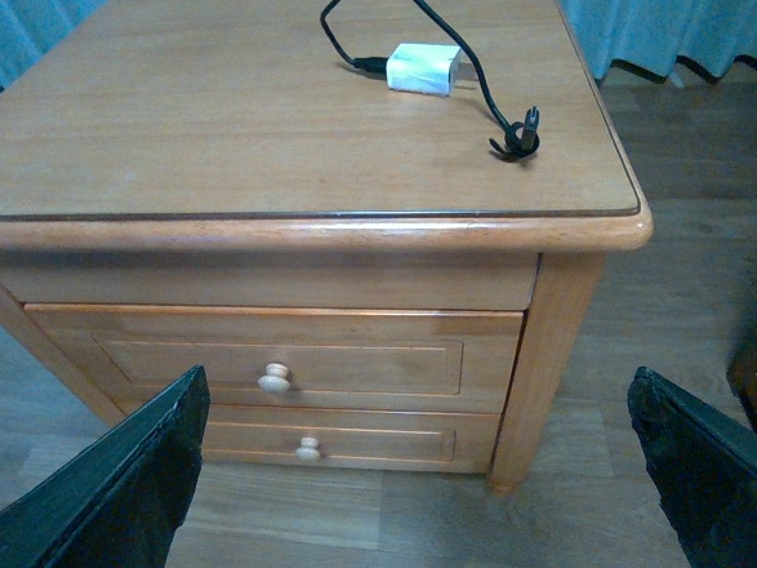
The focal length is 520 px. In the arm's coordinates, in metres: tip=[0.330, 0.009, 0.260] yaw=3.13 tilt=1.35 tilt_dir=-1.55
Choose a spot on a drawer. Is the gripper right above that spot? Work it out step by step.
Drawer: pixel (408, 360)
Spot straight below the gripper: (423, 551)
Offset right in the image: about -0.005 m
Offset up in the image: about 0.179 m
Image right, in the arm's axes = (cos(yaw), sin(yaw)) = (cos(3.13), sin(3.13)) = (-1.000, 0.012)
Image up, in the arm's axes = (-sin(yaw), cos(yaw)) = (-0.012, -1.000)
Move = offset right * image right + offset up * image up = -0.005 * (-1.000, 0.012) + 0.179 * (-0.012, -1.000) = (0.003, -0.179) m
Target = tip + move = (0.330, 0.009) + (0.003, -0.179) = (0.333, -0.170) m
Length of the move = sqrt(0.003^2 + (-0.179)^2) = 0.179 m
Lined up (within 0.02 m)? 0.179 >= 0.02, so no
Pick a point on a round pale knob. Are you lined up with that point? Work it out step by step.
Round pale knob: pixel (272, 384)
Spot straight below the gripper: (423, 551)
Offset right in the image: about -0.110 m
Offset up in the image: about 0.169 m
Image right, in the arm's axes = (cos(yaw), sin(yaw)) = (cos(3.13), sin(3.13)) = (-1.000, 0.012)
Image up, in the arm's axes = (-sin(yaw), cos(yaw)) = (-0.012, -1.000)
Move = offset right * image right + offset up * image up = -0.110 * (-1.000, 0.012) + 0.169 * (-0.012, -1.000) = (0.108, -0.170) m
Target = tip + move = (0.330, 0.009) + (0.108, -0.170) = (0.438, -0.161) m
Length of the move = sqrt(0.108^2 + (-0.170)^2) = 0.201 m
Lined up (within 0.02 m)? 0.201 >= 0.02, so no
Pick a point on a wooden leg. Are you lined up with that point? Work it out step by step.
Wooden leg: pixel (568, 276)
Spot straight below the gripper: (423, 551)
Offset right in the image: about 0.096 m
Offset up in the image: about 0.164 m
Image right, in the arm's axes = (cos(yaw), sin(yaw)) = (cos(3.13), sin(3.13)) = (-1.000, 0.012)
Image up, in the arm's axes = (-sin(yaw), cos(yaw)) = (-0.012, -1.000)
Move = offset right * image right + offset up * image up = 0.096 * (-1.000, 0.012) + 0.164 * (-0.012, -1.000) = (-0.098, -0.163) m
Target = tip + move = (0.330, 0.009) + (-0.098, -0.163) = (0.232, -0.154) m
Length of the move = sqrt((-0.098)^2 + (-0.163)^2) = 0.190 m
Lined up (within 0.02 m)? 0.190 >= 0.02, so no
